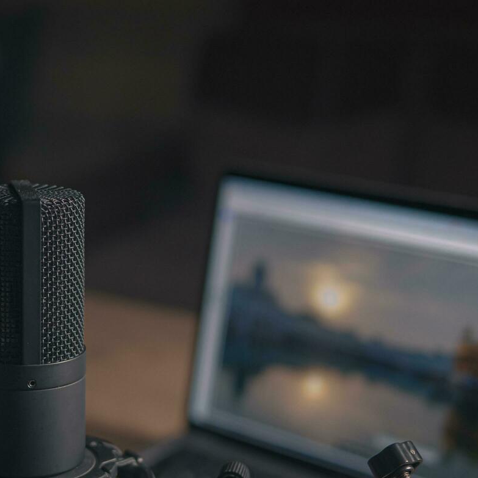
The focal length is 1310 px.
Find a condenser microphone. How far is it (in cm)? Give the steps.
Location: (24, 330)
Edge pixels: (24, 477), (27, 181)
Size in the image = √((27 − 24)² + (477 − 181)²) = 296 px
Actual size ≈ 12.7 cm
Distance from the camera = focal length × actual size / size in the image = 1310 × 12.7 / 296 = 56.2 cm
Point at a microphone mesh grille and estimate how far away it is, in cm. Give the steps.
Location: (62, 272)
Edge pixels: (62, 188), (62, 360)
Size in the image = 360 − 188 = 172 px
Actual size ≈ 7.3 cm
Distance from the camera = focal length × actual size / size in the image = 1310 × 7.3 / 172 = 55.6 cm
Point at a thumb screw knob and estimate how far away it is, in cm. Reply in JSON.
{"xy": [397, 467], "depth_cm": 57.9}
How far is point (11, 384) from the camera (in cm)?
56.0
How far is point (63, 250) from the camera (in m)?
0.550
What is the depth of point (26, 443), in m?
0.564
